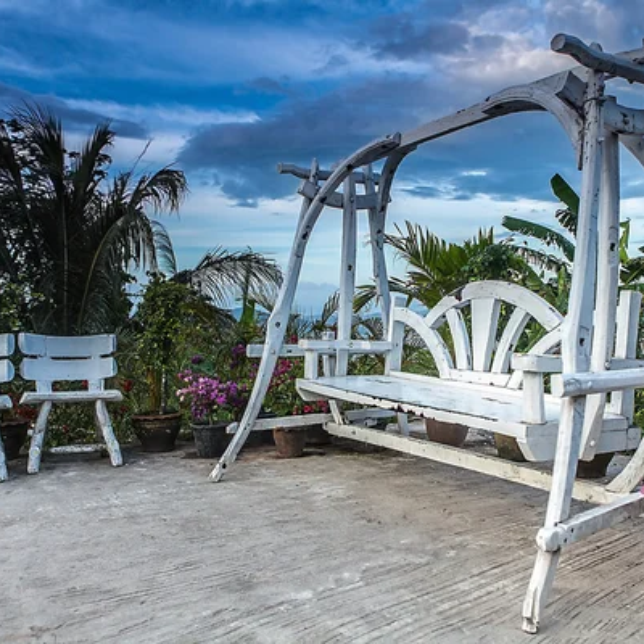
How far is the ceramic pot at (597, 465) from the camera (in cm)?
382.8
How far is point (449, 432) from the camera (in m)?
4.779
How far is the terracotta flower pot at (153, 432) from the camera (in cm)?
505.1
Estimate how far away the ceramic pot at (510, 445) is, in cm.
427.7
